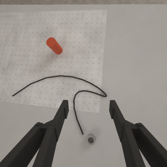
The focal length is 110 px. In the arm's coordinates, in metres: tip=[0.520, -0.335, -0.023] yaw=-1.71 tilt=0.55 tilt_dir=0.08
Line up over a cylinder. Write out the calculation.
Cylinder: pixel (54, 45)
Going straight down, the gripper lands at: (93, 103)
Offset right in the image ≈ -0.084 m
Offset up in the image ≈ 0.130 m
Image right, in the arm's axes = (cos(yaw), sin(yaw)) = (cos(-1.71), sin(-1.71)) = (-0.139, -0.990)
Image up, in the arm's axes = (-sin(yaw), cos(yaw)) = (0.990, -0.139)
Move = offset right * image right + offset up * image up = -0.084 * (-0.139, -0.990) + 0.130 * (0.990, -0.139) = (0.140, 0.065) m
Target = tip + move = (0.520, -0.335) + (0.140, 0.065) = (0.660, -0.270) m
Length of the move = sqrt(0.140^2 + 0.065^2) = 0.154 m
Lined up before the move (within 0.02 m)? 0.154 >= 0.02, so no
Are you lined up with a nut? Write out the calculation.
Nut: pixel (90, 142)
Going straight down, the gripper lands at: (93, 103)
Offset right in the image ≈ -0.007 m
Offset up in the image ≈ -0.082 m
Image right, in the arm's axes = (cos(yaw), sin(yaw)) = (cos(-1.71), sin(-1.71)) = (-0.139, -0.990)
Image up, in the arm's axes = (-sin(yaw), cos(yaw)) = (0.990, -0.139)
Move = offset right * image right + offset up * image up = -0.007 * (-0.139, -0.990) + (-0.082) * (0.990, -0.139) = (-0.080, 0.018) m
Target = tip + move = (0.520, -0.335) + (-0.080, 0.018) = (0.440, -0.317) m
Length of the move = sqrt((-0.080)^2 + 0.018^2) = 0.082 m
Lined up (within 0.02 m)? 0.082 >= 0.02, so no
